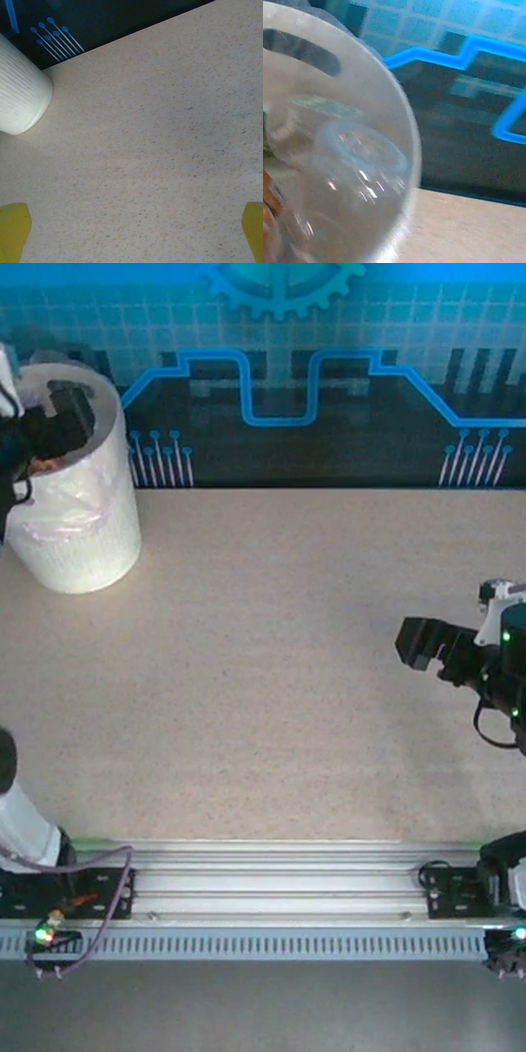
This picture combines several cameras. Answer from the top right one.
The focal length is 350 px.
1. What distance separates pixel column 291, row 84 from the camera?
About 0.357m.
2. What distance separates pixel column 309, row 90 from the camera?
About 0.355m.
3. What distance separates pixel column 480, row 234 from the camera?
About 0.581m.
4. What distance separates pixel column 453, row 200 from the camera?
About 0.603m.
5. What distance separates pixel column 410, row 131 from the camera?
About 0.257m.
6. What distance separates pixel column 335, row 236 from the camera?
About 0.219m.
